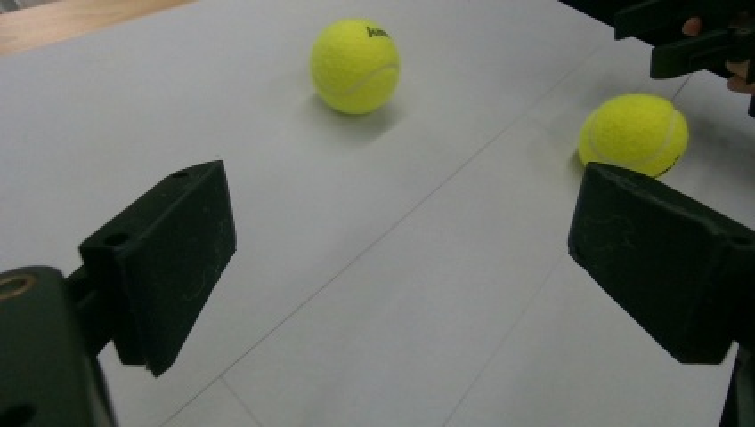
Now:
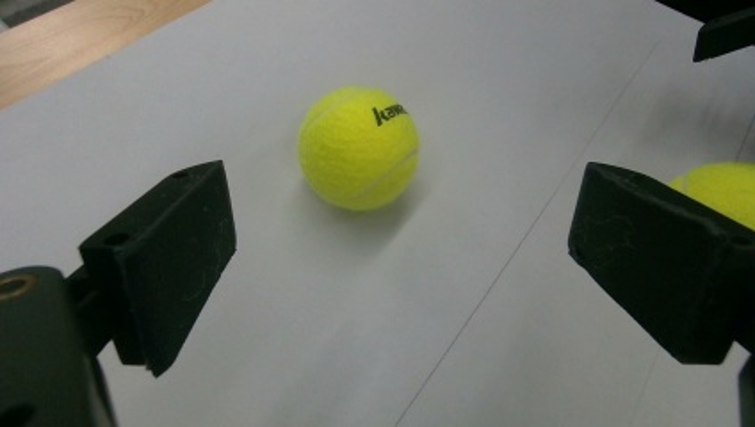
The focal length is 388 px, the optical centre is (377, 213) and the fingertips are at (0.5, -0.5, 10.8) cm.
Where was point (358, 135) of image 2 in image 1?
[355, 40]
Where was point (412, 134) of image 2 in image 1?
[393, 50]
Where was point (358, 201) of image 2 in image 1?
[352, 97]
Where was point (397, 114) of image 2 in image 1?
[384, 35]
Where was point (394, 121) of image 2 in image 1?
[381, 38]
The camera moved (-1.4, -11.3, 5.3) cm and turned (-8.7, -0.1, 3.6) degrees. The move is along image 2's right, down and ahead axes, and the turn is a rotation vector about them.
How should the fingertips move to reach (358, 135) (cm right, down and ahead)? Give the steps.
Same point in image 1: (355, 40)
Lens distortion: small
Corrected for the turn = (355, 40) rotated by (8.7, 0.1, -3.6) degrees = (340, -34)
Disparity in y = -34 - 135 = -169 px
Pixels from centre = -34 - 213 = -247 px
Depth = (focal length * move down - pixels from centre * move ahead) / disparity = (388 * (-11.3) - (-247) * 5.3) / (-169) = (-4384.4 - (-1309.1)) / (-169) = -3075.3 / (-169) = 18.2 cm
Right of the camera = (x - centre x) * depth / focal length = (358 - 377) * 18.2 / 388 = -0.9 cm
Down from the camera = (y - centre y) * depth / focal length = (135 - 213) * 18.2 / 388 = -3.7 cm
Offset = (right, down, depth) - fingertips = (-0.9, -3.7, 18.2) - (0.5, -0.5, 10.8) = (-1.4, -3.2, 7.4) cm
Would the fingertips close on that exact spot? no
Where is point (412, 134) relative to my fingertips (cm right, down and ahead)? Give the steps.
Same point in image 1: (393, 50)
Lens distortion: small
Corrected for the turn = (393, 50) rotated by (8.7, 0.1, -3.6) degrees = (382, -25)
Disparity in y = -25 - 134 = -159 px
Pixels from centre = -25 - 213 = -238 px
Depth = (focal length * move down - pixels from centre * move ahead) / disparity = (388 * (-11.3) - (-238) * 5.3) / (-159) = (-4384.4 - (-1261.4)) / (-159) = -3123 / (-159) = 19.6 cm
Right of the camera = (x - centre x) * depth / focal length = (412 - 377) * 19.6 / 388 = 1.8 cm
Down from the camera = (y - centre y) * depth / focal length = (134 - 213) * 19.6 / 388 = -4.0 cm
Offset = (right, down, depth) - fingertips = (1.8, -4.0, 19.6) - (0.5, -0.5, 10.8) = (1.3, -3.5, 8.8) cm
Would the fingertips close on that exact spot? no
